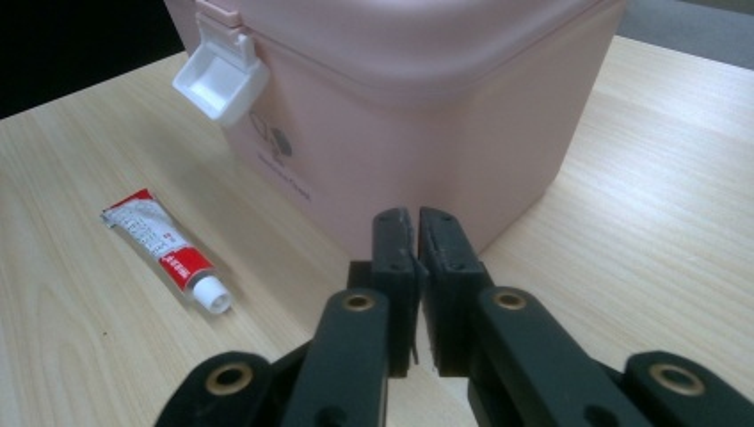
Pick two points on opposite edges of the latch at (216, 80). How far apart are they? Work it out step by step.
True span ~ 3.6 cm
Endpoints: (203, 110), (239, 31)
Span in pixels = sqrt((239 - 203)**2 + (110 - 31)**2) = 87 px
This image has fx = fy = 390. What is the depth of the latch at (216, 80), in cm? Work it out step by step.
Depth = focal length * true span / span in pixels = 390 * 3.6 / 87 = 16.1 cm
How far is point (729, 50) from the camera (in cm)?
155.3
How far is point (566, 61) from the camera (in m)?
0.160
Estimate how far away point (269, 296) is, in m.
0.214
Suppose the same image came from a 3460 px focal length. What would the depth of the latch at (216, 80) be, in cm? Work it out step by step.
Depth = focal length * true span / span in pixels = 3460 * 3.6 / 87 = 143.2 cm
